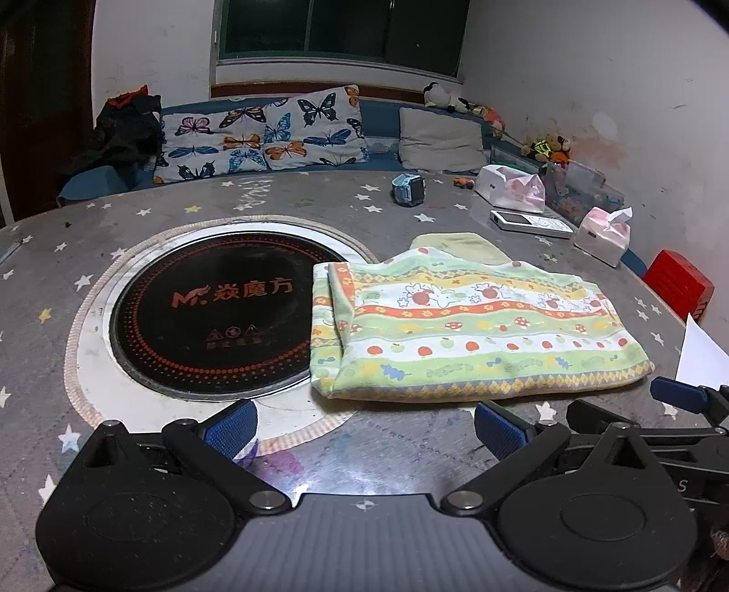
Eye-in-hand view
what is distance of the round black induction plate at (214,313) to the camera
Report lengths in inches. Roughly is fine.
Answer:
The depth is 11 in.
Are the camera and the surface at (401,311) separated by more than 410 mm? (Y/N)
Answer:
N
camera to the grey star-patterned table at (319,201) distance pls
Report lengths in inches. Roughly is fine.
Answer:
About 18 in.
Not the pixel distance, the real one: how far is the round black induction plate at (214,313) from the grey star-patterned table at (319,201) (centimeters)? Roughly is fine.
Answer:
I get 26 cm.
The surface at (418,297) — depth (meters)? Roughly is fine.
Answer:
That's 0.27 m.
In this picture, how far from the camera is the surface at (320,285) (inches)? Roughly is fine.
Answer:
About 12 in from the camera.
